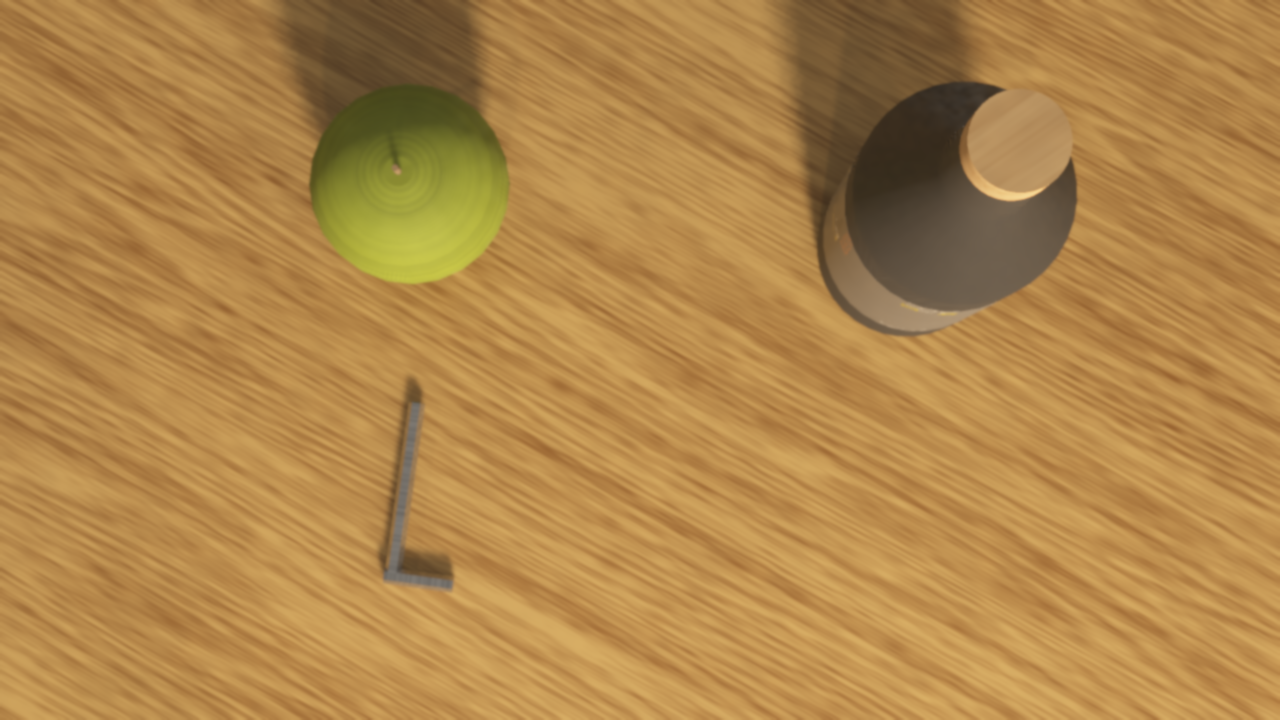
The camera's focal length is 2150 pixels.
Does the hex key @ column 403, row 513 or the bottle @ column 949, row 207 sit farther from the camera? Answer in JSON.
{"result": "hex key"}
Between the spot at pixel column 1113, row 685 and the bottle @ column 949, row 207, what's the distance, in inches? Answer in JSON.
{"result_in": 12.2}
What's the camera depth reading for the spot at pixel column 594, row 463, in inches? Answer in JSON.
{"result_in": 35.9}
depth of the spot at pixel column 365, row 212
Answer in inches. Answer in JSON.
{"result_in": 33.4}
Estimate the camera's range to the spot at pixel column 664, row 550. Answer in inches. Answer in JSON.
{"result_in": 35.8}
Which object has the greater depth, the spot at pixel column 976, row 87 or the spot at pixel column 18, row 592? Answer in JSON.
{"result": "spot at pixel column 18, row 592"}
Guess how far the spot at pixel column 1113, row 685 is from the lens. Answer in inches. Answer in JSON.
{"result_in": 35.6}
